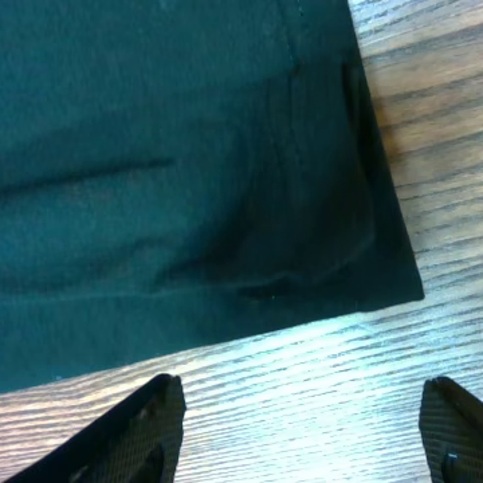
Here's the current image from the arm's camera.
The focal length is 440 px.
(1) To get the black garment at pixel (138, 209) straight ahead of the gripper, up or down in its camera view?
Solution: up
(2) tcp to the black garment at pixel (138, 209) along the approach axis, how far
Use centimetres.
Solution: 6.0 cm
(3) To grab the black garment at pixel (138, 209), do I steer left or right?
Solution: left
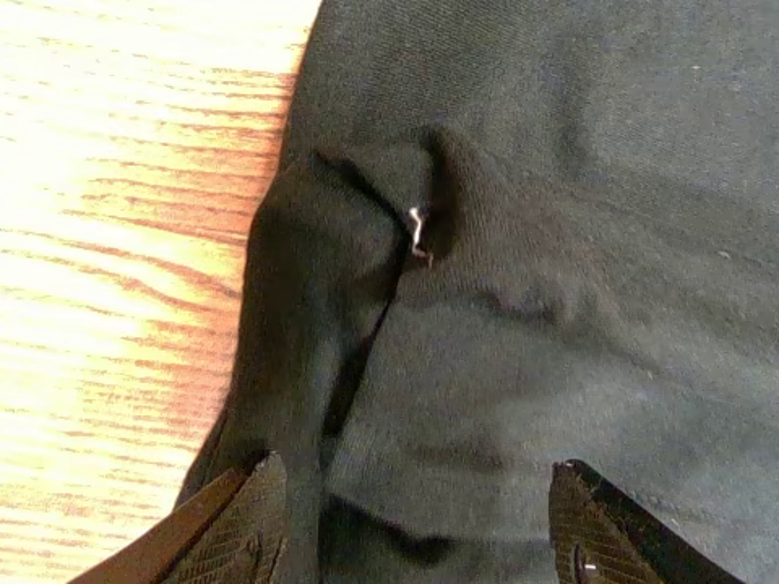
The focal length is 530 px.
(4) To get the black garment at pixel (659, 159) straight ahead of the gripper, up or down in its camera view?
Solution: up
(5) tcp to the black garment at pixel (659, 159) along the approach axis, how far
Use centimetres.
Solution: 6.9 cm
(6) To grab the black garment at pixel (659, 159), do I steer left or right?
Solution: right
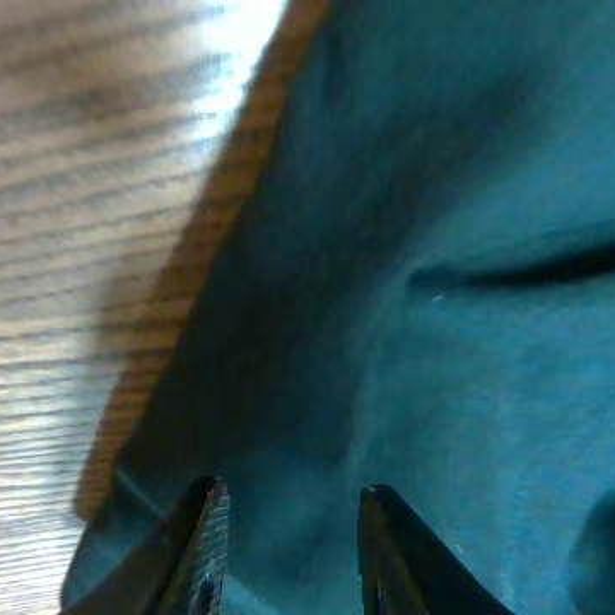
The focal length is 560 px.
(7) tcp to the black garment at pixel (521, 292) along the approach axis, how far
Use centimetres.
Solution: 7.0 cm
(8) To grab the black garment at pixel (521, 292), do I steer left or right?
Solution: right
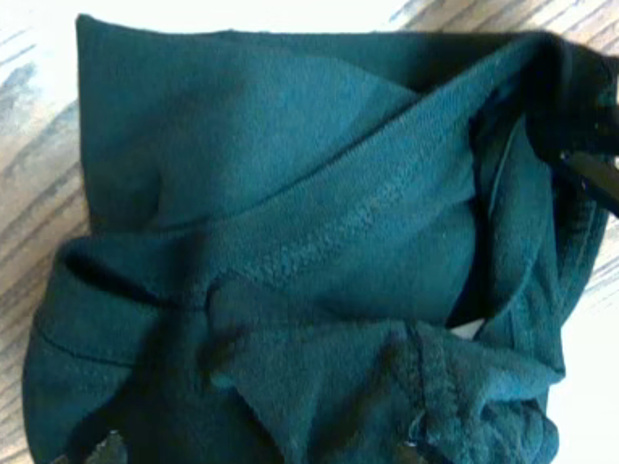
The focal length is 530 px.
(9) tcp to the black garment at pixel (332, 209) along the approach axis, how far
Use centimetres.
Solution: 10.4 cm
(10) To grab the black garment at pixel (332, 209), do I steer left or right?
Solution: right
